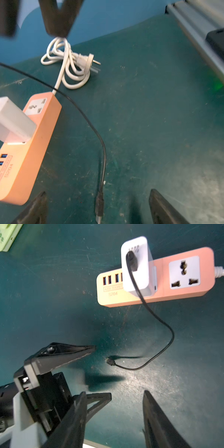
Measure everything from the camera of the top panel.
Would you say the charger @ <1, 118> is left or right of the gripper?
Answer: left
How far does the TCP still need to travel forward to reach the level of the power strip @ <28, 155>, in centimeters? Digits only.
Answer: 5.5
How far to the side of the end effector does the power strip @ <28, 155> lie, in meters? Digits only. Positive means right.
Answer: -0.083
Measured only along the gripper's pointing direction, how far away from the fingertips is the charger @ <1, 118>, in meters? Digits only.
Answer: 0.055
